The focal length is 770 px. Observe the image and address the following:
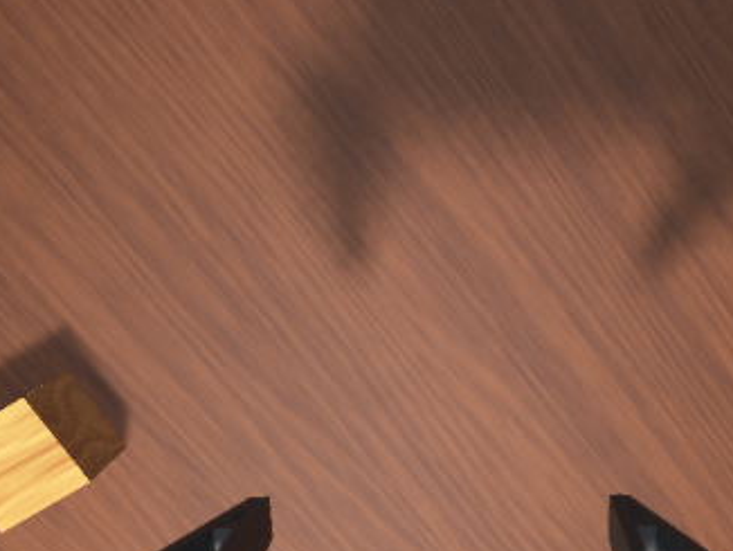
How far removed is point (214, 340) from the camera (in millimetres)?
215

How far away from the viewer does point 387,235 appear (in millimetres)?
201

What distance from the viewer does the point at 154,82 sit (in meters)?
0.202

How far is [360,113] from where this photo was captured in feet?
0.642

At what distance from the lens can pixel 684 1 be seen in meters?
0.177

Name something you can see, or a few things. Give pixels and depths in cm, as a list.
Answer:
- block [32, 453]: 20.7 cm

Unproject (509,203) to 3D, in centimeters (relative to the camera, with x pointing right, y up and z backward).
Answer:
(3.7, 1.9, -19.4)

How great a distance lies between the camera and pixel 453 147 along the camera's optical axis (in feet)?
0.635

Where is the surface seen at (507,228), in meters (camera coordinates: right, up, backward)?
(0.037, 0.012, -0.196)

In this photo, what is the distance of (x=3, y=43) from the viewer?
0.206m

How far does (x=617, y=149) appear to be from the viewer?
18.7cm
